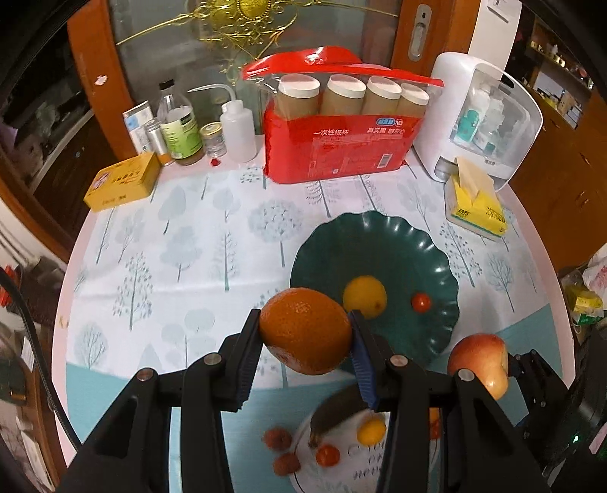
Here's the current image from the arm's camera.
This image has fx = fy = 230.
breadth of the large orange at pixel (306,329) = 0.043 meters
depth to the large orange at pixel (306,329) = 0.092 meters
the green plate at pixel (367,244) to the large orange at pixel (306,329) dist = 0.267 meters
camera depth of the green plate at pixel (367,244) = 0.336 meters
